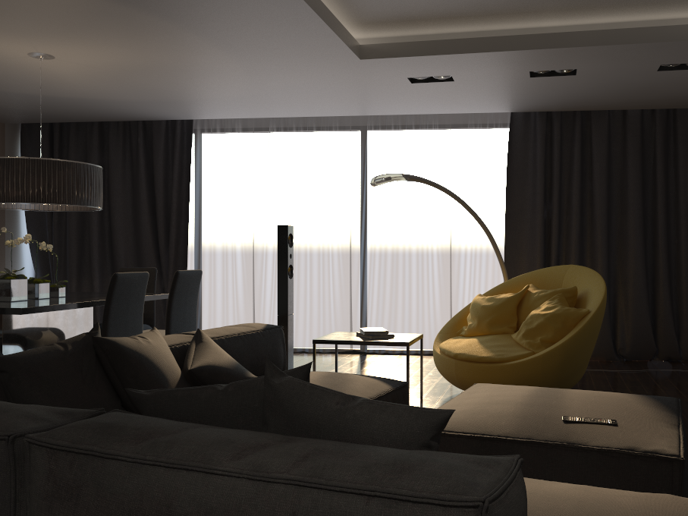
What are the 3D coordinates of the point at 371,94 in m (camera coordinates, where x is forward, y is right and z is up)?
(5.91, 0.25, 1.45)

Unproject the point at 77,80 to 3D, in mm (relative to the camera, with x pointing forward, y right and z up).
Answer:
(5724, -2163, 1450)

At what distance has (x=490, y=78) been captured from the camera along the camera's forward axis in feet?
17.3

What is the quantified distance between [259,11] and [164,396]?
2.87 m

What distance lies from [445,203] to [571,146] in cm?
144

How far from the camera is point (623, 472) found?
2262mm

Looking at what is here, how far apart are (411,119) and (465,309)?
247 cm

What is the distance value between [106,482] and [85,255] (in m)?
6.80

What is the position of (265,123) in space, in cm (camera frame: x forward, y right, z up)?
(753, -85, 149)

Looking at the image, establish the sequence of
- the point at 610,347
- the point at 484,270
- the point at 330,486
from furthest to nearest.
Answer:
the point at 484,270, the point at 610,347, the point at 330,486

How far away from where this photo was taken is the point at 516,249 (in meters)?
6.63

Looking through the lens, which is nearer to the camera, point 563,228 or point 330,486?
point 330,486

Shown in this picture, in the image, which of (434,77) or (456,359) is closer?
(456,359)

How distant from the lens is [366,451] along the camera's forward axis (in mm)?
1294

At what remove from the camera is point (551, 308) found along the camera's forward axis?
183 inches

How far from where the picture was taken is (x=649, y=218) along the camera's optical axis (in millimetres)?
6443

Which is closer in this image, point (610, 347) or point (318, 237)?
point (610, 347)

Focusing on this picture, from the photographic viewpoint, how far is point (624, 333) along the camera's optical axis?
21.3 ft

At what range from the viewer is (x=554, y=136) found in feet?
21.4

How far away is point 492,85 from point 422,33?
96cm

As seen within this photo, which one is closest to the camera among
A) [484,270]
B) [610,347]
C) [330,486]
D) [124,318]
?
[330,486]

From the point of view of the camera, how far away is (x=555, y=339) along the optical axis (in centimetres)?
449

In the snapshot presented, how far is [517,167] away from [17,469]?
19.1 ft
